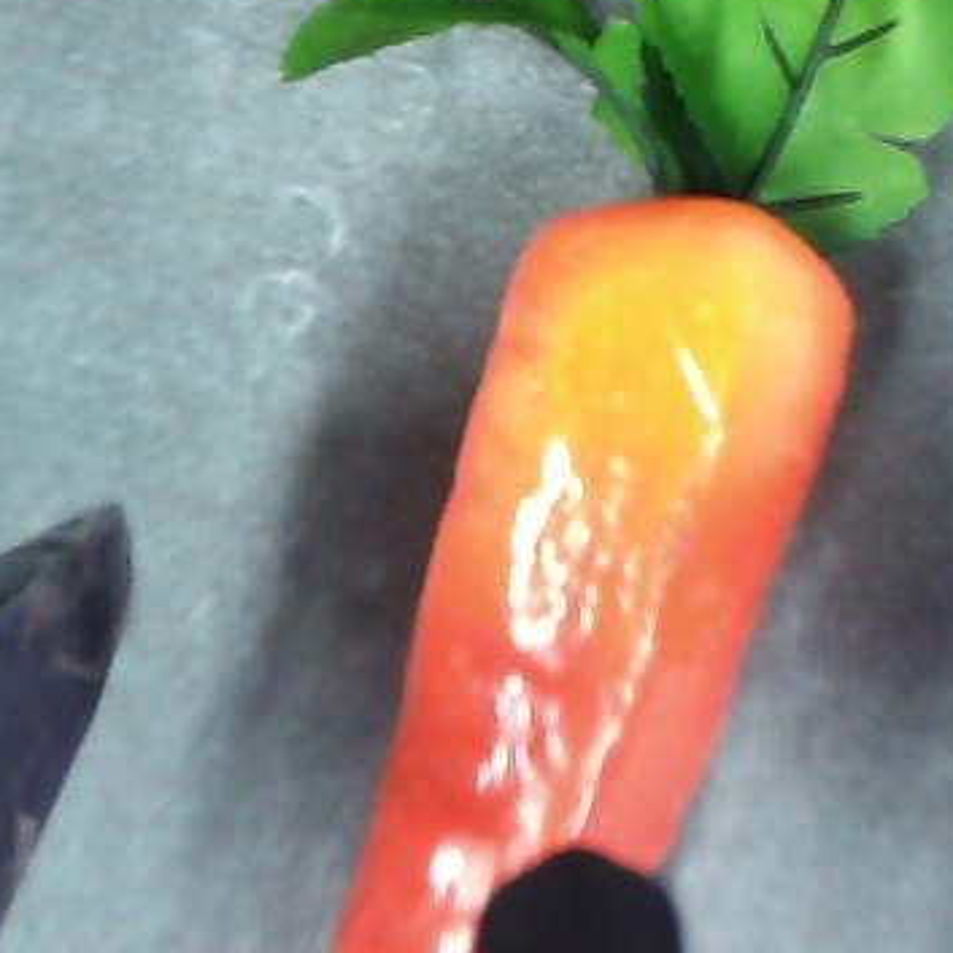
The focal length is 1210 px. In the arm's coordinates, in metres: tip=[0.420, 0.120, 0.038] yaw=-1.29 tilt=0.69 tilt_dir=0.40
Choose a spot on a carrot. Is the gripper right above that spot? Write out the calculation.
Carrot: at (619, 522)
Going straight down, the gripper lands at: (557, 536)
Error right in the image ≈ 0.007 m
Error up in the image ≈ 0.000 m
Image right, in the arm's axes = (cos(yaw), sin(yaw)) = (cos(-1.29), sin(-1.29)) = (0.277, -0.961)
Image up, in the arm's axes = (-sin(yaw), cos(yaw)) = (0.961, 0.277)
Move = error right * image right + error up * image up = 0.007 * (0.277, -0.961) + 0.000 * (0.961, 0.277) = (0.002, -0.007) m
Target = tip + move = (0.420, 0.120) + (0.002, -0.007) = (0.422, 0.113) m
Distance to move = sqrt(0.002^2 + (-0.007)^2) = 0.007 m
Lined up (within 0.02 m)? 0.007 < 0.02, so yes
